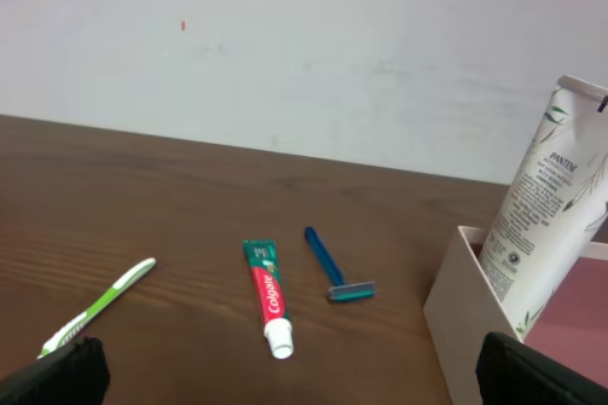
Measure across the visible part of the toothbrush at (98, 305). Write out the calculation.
Actual span ≈ 12.0 cm
Endpoints: (38, 358), (153, 258)
Apparent span = √((153 - 38)² + (358 - 258)²) = 152 px
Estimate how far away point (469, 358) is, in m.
0.267
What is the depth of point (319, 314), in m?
0.338
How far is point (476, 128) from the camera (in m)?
0.569
